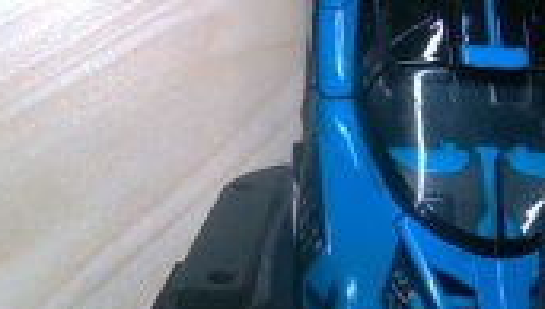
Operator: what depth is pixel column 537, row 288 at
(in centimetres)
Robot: Looks like 9.1 centimetres.
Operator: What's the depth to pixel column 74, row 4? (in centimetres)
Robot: 17.5 centimetres.
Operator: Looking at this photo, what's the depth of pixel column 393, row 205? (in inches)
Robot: The camera is 4.0 inches from pixel column 393, row 205.
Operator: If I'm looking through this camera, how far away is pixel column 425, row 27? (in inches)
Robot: Roughly 4.5 inches.
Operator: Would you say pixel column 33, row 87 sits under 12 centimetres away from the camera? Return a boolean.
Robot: false
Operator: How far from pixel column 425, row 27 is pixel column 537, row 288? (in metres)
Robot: 0.047 metres or so.
